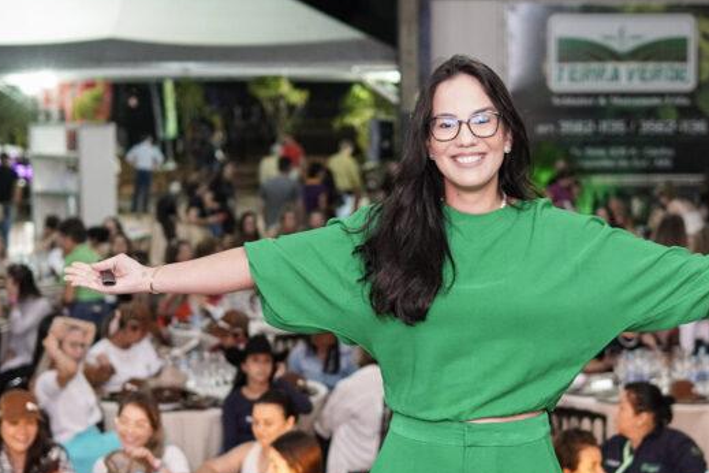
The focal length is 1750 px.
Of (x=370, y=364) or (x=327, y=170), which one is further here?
(x=327, y=170)

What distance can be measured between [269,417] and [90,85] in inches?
956

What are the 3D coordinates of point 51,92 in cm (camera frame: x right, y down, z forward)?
(-495, -234, 2895)

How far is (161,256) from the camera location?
533 inches

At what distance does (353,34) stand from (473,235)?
17.1 m

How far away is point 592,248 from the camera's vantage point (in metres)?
2.54

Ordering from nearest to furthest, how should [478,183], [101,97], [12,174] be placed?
1. [478,183]
2. [12,174]
3. [101,97]

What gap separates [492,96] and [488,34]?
677 inches

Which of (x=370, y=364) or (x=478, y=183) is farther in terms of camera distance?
(x=370, y=364)

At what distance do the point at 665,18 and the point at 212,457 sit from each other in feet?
41.2

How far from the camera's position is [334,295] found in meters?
2.57

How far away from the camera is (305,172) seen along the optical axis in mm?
20235

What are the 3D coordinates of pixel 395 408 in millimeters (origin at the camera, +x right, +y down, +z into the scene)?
(62, 260, 2637)

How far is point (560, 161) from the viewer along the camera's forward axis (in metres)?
18.8

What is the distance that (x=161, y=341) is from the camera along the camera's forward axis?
925 centimetres

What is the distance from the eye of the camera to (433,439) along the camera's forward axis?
2554 mm

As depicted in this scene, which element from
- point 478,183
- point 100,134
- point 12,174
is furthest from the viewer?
point 12,174

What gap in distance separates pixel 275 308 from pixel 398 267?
0.73 feet

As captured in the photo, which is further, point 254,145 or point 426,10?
point 254,145

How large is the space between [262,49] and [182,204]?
2884 millimetres

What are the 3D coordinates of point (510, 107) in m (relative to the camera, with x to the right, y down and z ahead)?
(0.23, -0.19, 2.55)

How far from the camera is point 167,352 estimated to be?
900cm

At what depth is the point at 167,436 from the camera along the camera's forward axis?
309 inches
